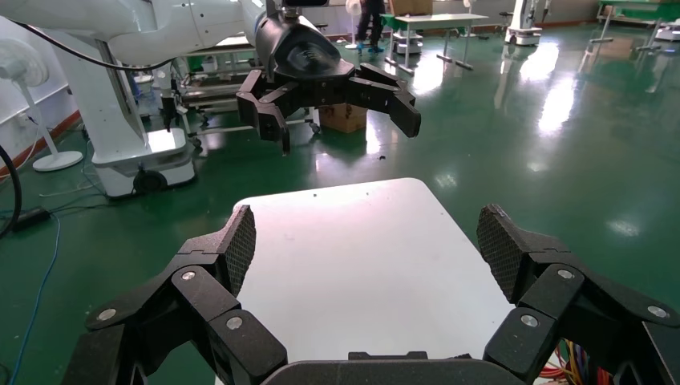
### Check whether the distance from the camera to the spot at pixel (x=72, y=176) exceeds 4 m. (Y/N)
N

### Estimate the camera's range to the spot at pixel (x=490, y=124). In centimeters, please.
287 cm, roughly.

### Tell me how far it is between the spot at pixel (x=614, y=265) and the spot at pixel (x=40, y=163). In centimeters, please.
Roughly 316 cm.

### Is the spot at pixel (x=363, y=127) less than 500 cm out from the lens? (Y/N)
Y

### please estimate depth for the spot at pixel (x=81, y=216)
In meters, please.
Approximately 1.73 m.

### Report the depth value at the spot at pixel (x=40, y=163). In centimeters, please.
206 cm, roughly.

